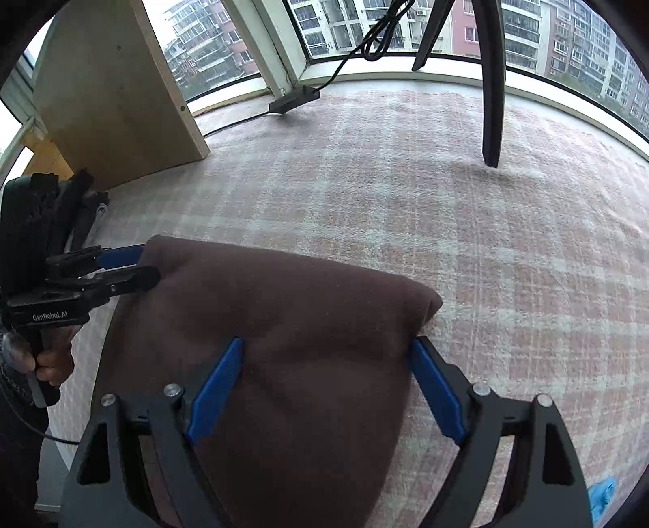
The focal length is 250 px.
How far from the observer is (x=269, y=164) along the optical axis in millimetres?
239

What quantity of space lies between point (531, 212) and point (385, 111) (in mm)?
181

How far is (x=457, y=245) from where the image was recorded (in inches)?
6.06

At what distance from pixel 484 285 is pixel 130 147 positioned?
17.43 inches

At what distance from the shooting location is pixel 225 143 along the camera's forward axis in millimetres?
289

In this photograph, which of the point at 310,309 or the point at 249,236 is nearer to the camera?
the point at 310,309

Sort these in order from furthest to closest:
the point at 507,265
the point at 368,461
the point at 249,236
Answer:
the point at 249,236
the point at 507,265
the point at 368,461

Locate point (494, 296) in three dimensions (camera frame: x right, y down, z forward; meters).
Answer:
(0.109, 0.016, 0.134)

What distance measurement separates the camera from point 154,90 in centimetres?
16.5

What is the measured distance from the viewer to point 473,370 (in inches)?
4.81

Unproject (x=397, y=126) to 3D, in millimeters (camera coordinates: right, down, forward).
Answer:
(72, -145, 214)

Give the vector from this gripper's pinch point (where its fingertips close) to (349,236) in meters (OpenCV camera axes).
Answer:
(0.016, -0.061, 0.050)

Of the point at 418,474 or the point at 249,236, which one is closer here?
the point at 418,474

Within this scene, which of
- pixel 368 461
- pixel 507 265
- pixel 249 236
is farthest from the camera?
pixel 249 236

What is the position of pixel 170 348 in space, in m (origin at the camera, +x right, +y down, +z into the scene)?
(-0.109, 0.055, 0.146)

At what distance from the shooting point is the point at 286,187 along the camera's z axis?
0.714 ft

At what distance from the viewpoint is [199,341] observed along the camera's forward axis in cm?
14.4

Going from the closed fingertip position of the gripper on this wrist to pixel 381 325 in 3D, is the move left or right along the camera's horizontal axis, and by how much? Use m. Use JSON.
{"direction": "right", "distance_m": 0.027}

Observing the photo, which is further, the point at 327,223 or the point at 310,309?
the point at 327,223

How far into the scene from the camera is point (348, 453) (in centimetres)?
10.2

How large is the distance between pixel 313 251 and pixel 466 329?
0.118 m

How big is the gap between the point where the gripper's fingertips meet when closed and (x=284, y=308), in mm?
29

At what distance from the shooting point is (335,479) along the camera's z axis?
9.7 centimetres

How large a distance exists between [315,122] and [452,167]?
0.160 m

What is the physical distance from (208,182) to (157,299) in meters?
0.161

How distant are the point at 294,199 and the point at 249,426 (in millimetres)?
175

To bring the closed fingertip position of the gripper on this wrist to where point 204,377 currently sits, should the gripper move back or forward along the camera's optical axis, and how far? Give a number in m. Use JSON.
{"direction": "back", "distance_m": 0.046}
